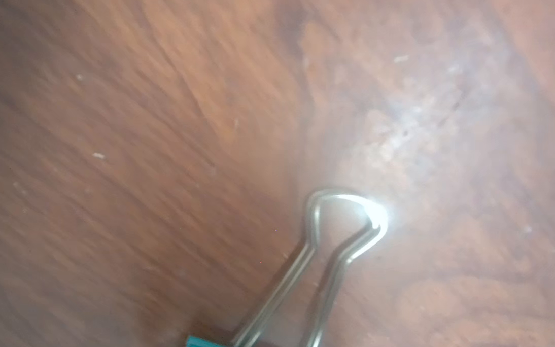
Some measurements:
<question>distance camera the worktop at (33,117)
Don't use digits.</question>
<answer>Eight centimetres</answer>
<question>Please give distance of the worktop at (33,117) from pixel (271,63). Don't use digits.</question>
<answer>Six centimetres</answer>
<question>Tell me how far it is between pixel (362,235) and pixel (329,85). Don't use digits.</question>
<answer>Four centimetres</answer>
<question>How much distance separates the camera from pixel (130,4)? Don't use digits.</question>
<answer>Seven centimetres</answer>
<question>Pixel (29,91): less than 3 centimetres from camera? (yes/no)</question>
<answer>No</answer>
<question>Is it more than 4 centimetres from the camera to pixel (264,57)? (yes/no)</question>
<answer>Yes</answer>
